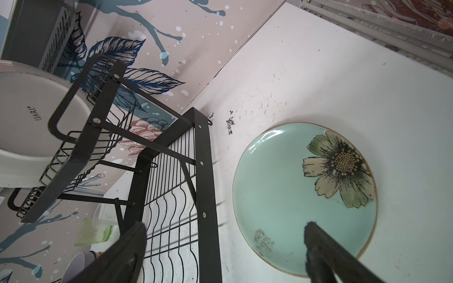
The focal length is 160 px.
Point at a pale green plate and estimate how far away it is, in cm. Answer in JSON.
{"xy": [279, 199], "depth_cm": 24.8}
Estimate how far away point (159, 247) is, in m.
0.364
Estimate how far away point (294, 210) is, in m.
0.229
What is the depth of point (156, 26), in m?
0.447
